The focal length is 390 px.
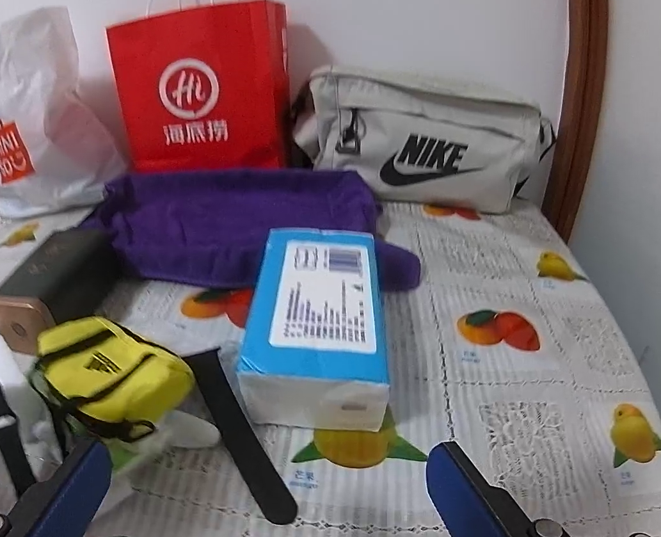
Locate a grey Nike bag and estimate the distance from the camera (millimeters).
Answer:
(420, 139), 490 millimeters

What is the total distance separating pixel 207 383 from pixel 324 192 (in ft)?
1.079

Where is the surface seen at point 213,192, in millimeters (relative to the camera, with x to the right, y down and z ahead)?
(-159, -109, 526)

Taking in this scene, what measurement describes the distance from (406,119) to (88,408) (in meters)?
0.473

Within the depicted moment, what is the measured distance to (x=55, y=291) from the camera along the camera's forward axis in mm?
265

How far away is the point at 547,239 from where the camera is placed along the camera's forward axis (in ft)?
1.638

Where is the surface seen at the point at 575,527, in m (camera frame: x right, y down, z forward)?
(0.172, 0.156, 0.180)

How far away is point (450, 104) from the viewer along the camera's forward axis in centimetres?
49.0

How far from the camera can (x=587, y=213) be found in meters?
0.599

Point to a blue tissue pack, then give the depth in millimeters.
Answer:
(317,319), 247 millimeters

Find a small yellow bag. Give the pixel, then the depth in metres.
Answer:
(112,370), 0.203 metres

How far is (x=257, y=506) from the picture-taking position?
194 millimetres

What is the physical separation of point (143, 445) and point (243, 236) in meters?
0.283

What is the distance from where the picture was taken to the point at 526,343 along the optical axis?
322 millimetres

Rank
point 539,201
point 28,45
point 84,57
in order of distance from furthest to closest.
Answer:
1. point 539,201
2. point 84,57
3. point 28,45

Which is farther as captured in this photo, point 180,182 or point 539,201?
point 539,201

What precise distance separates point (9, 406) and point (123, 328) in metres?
0.100

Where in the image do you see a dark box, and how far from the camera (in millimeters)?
[48,287], 261 millimeters

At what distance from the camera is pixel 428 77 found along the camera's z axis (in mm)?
521

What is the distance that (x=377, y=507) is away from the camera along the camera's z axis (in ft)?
0.650

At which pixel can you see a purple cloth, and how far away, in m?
[221,217], 0.476 m

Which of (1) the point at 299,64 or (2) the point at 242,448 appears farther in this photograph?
(1) the point at 299,64

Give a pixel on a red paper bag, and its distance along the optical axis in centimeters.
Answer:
(201,89), 47.4 centimeters
